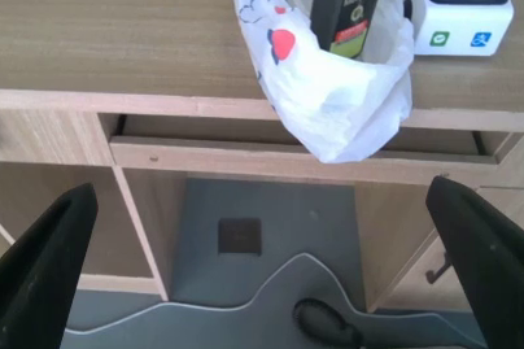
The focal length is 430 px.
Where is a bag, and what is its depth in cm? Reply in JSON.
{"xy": [340, 96], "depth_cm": 35.6}
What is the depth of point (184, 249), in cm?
114.3
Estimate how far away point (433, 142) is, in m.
0.549
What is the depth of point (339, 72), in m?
0.340
